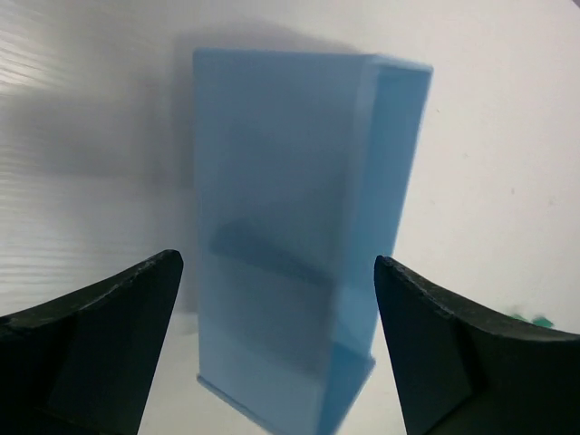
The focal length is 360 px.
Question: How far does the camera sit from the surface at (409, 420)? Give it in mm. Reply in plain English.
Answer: Maybe 104 mm.

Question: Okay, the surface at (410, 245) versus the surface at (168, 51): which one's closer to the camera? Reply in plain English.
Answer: The closer one is the surface at (168, 51).

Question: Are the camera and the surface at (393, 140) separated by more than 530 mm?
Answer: no

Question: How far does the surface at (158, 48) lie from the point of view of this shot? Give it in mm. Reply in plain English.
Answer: Depth: 153 mm.

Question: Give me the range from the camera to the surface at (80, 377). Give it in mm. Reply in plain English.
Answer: Estimated at 80 mm.

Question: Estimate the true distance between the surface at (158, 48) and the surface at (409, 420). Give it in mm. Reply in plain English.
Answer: Around 170 mm.

